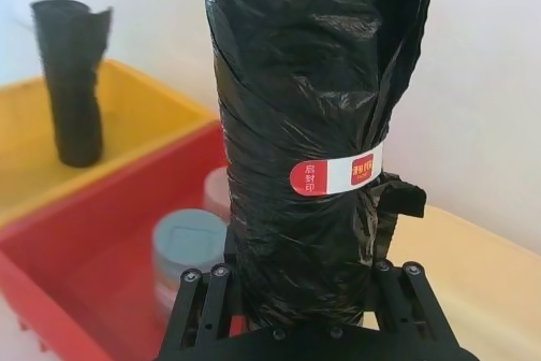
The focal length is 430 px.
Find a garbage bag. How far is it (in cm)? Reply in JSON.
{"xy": [72, 33], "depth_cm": 35.2}
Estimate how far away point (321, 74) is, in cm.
9.1
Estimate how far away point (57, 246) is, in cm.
30.4
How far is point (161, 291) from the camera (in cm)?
27.9
